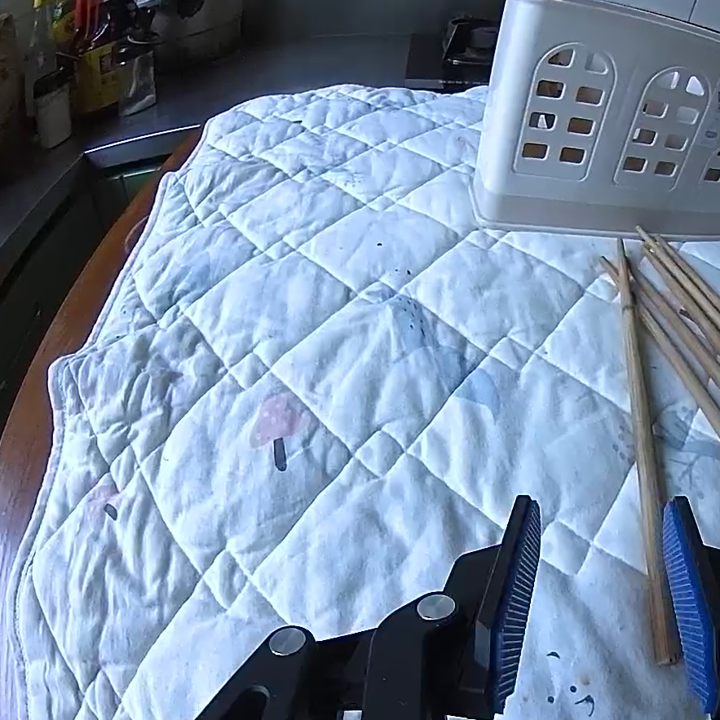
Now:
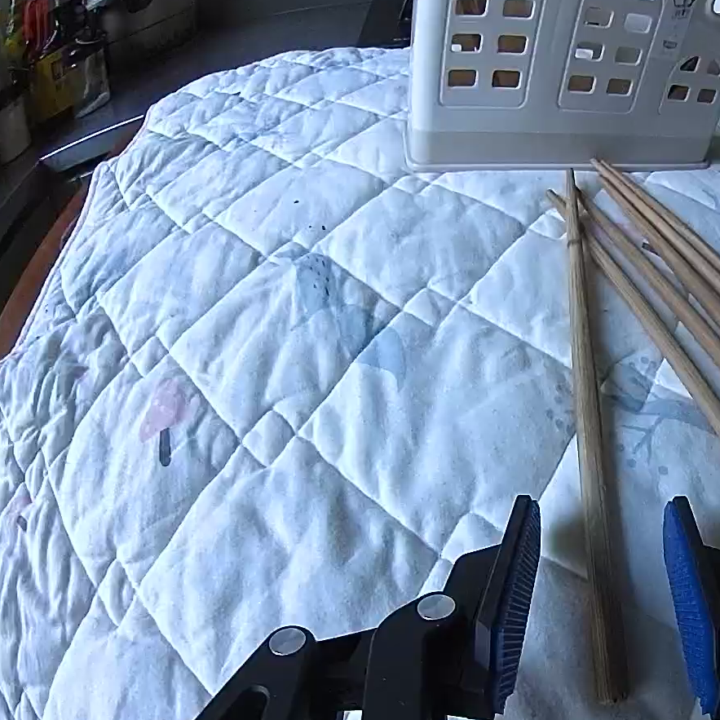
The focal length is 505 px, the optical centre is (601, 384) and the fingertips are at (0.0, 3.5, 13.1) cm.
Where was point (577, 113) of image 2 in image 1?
[628, 189]
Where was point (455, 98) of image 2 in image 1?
[526, 167]
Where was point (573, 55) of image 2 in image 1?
[631, 140]
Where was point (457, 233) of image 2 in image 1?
[530, 291]
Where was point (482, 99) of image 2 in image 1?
[549, 171]
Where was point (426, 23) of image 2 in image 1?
[509, 98]
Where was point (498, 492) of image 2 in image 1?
[578, 506]
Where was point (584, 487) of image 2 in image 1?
[644, 505]
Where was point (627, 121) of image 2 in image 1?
[669, 198]
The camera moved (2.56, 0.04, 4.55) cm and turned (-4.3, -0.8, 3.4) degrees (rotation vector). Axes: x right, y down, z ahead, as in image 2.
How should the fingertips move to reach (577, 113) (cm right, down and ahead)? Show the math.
In image 1: (628, 189)
Lens distortion: too large to triangulate
Estimated depth: about 24.0 cm
Right of the camera: about -1.3 cm
Down from the camera: about -14.4 cm
Offset = (right, down, depth) - fingertips = (-1.3, -14.4, 24.0) - (0.0, 3.5, 13.1) = (-1.3, -17.9, 10.9) cm
Would the fingertips close on that exact spot? no
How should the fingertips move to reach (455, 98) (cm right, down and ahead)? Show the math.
In image 1: (526, 167)
Lens distortion: too large to triangulate
Estimated depth: about 21.2 cm
Right of the camera: about -7.2 cm
Down from the camera: about -14.1 cm
Offset = (right, down, depth) - fingertips = (-7.2, -14.1, 21.2) - (0.0, 3.5, 13.1) = (-7.2, -17.6, 8.1) cm
Would the fingertips close on that exact spot? no
